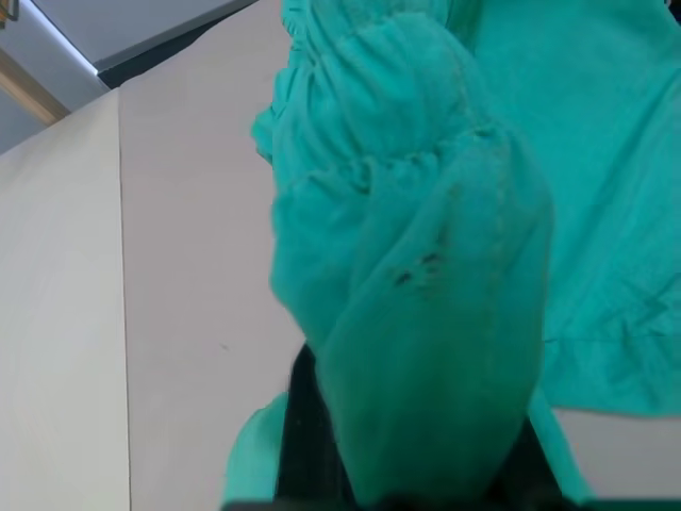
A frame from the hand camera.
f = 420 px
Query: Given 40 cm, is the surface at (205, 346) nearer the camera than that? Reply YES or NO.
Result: YES.
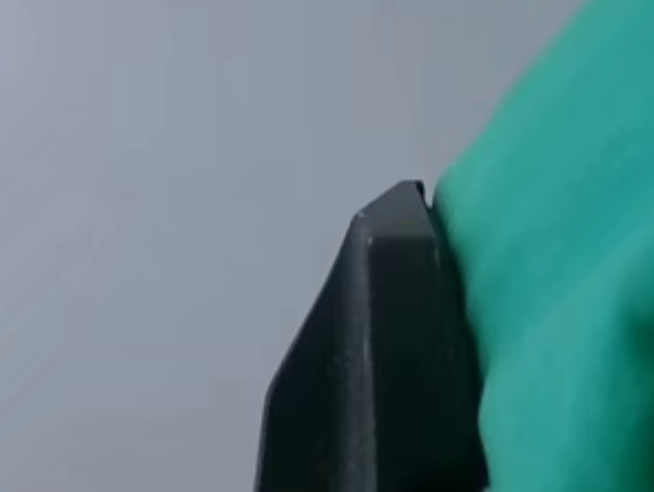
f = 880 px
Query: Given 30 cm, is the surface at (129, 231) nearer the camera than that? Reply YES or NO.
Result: NO.
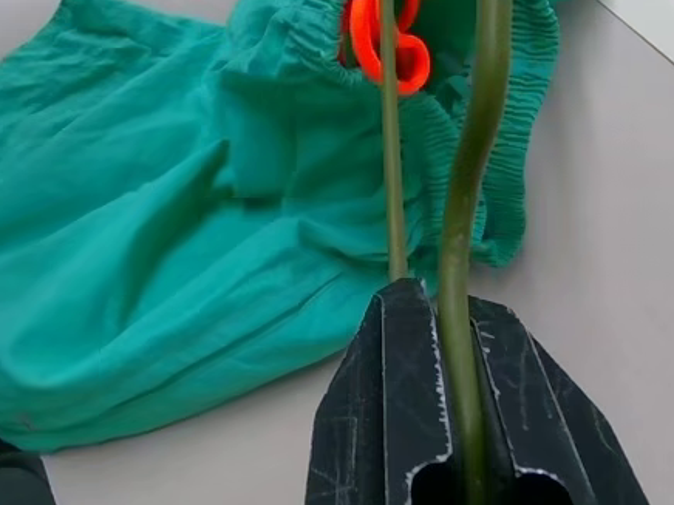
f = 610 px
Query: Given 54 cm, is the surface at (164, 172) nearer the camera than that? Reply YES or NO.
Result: YES.
